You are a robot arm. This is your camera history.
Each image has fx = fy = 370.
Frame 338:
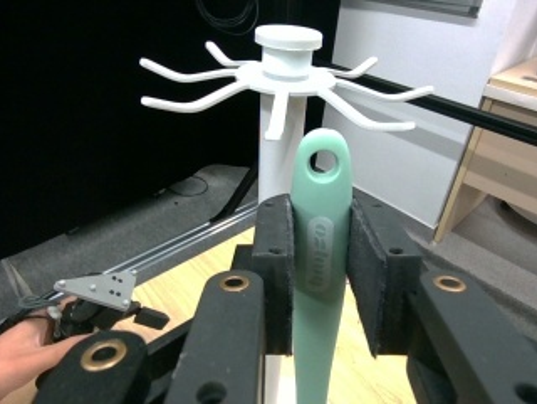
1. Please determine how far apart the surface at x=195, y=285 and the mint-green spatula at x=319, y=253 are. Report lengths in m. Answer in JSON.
{"answer_m": 0.520}
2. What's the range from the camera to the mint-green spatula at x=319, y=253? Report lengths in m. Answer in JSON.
{"answer_m": 0.108}
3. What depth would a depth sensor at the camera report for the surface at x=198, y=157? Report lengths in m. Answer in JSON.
{"answer_m": 1.773}
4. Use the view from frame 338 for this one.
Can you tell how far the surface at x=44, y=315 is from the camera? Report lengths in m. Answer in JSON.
{"answer_m": 0.382}
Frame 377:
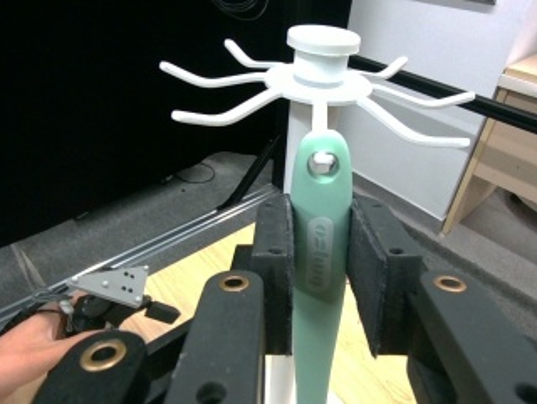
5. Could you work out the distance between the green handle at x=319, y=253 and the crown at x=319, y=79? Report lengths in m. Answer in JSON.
{"answer_m": 0.060}
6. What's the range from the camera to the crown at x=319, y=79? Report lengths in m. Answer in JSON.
{"answer_m": 0.124}
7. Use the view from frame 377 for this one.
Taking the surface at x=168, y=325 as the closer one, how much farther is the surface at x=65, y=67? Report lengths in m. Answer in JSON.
{"answer_m": 0.633}
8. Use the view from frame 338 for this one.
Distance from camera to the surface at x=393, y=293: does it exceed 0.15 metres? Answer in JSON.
{"answer": false}
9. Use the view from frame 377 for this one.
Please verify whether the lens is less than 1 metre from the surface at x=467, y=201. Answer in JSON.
{"answer": false}
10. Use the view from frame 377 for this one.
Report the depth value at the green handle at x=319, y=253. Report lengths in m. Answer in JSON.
{"answer_m": 0.107}
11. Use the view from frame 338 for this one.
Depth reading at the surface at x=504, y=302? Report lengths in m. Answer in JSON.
{"answer_m": 1.330}
